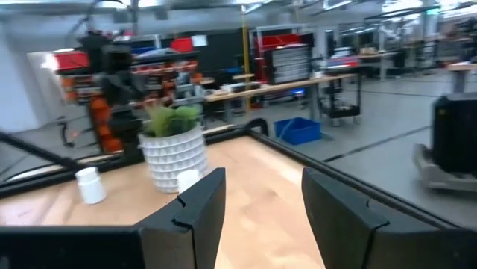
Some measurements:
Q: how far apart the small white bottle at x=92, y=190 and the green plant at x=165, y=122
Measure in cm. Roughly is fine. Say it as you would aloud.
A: twenty-one centimetres
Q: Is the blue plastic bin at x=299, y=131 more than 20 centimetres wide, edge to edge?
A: yep
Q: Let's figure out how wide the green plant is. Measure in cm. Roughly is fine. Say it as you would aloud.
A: six centimetres
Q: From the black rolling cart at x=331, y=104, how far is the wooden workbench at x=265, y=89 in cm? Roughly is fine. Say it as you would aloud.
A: one hundred sixteen centimetres
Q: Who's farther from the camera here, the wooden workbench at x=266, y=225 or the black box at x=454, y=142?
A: the black box
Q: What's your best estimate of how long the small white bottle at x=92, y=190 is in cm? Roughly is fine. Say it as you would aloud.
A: eight centimetres
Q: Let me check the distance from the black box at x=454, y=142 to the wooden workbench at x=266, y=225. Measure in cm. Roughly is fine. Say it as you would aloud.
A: one hundred seventy-six centimetres
